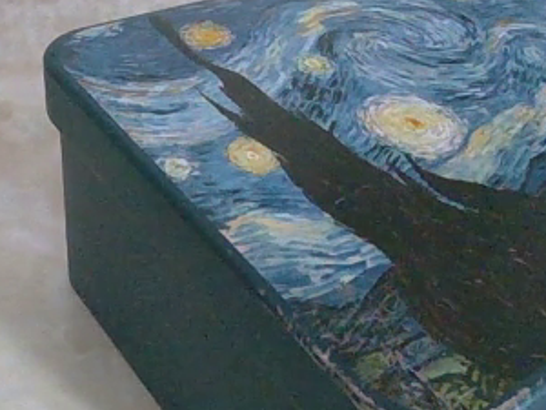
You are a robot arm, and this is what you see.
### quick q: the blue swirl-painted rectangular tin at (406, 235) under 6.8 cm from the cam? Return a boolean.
false

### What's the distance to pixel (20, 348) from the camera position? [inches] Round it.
7 in

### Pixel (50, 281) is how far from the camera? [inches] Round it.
8 in

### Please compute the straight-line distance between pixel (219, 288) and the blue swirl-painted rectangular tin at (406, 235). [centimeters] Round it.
4 cm

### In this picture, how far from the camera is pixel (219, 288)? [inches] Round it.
5 in

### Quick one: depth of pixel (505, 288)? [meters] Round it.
0.13 m

